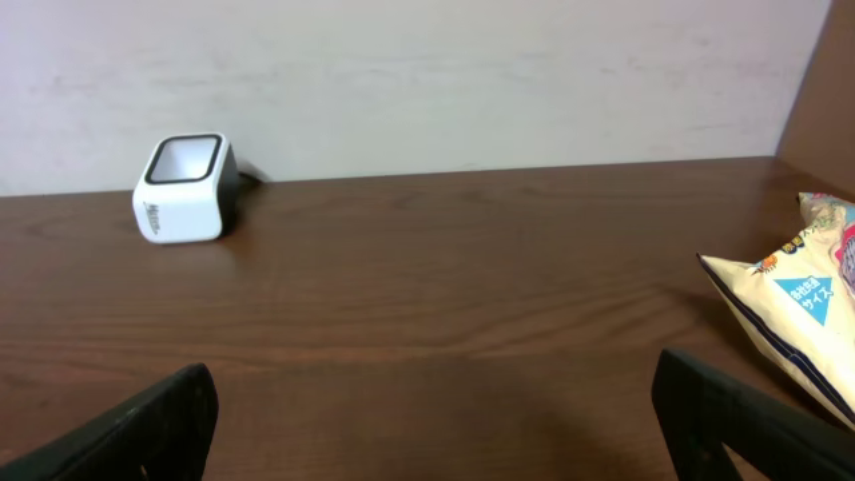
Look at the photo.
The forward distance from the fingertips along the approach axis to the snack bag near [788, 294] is 16.0 cm.
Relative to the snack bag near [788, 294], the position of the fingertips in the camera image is lower.
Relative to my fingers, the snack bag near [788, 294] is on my right.
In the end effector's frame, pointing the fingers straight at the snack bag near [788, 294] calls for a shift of 22.8 cm to the right and 7.2 cm down.
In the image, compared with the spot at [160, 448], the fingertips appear higher.
